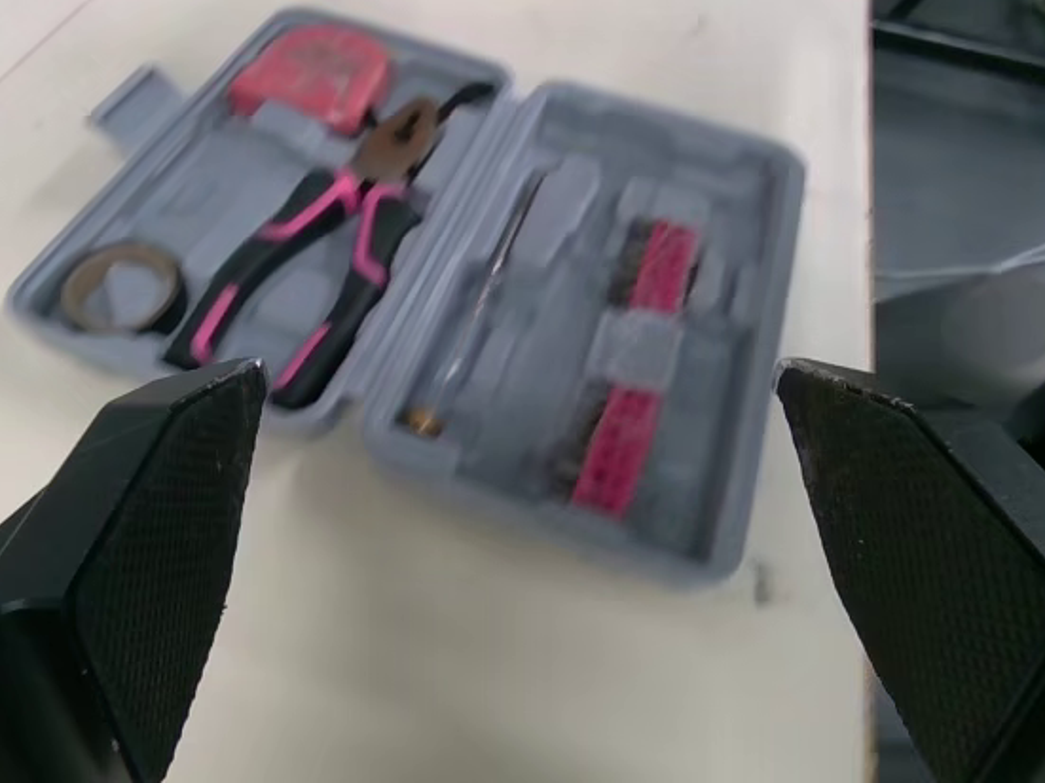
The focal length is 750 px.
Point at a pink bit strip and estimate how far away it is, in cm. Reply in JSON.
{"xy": [348, 186], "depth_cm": 28.3}
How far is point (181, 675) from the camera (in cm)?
7.3
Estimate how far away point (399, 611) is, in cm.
21.1
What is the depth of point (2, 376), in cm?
24.5
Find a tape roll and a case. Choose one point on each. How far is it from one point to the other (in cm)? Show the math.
Tape roll: at (86, 279), depth ≈ 26.0 cm
Case: at (209, 171), depth ≈ 29.3 cm
Gap in the image plane ≈ 5.5 cm
Depth gap = 29.3 − 26.0 = 3.3 cm
Total distance = √(gap in the image plane² + depth gap²) = √(5.5² + 3.3²) = 6.4 cm
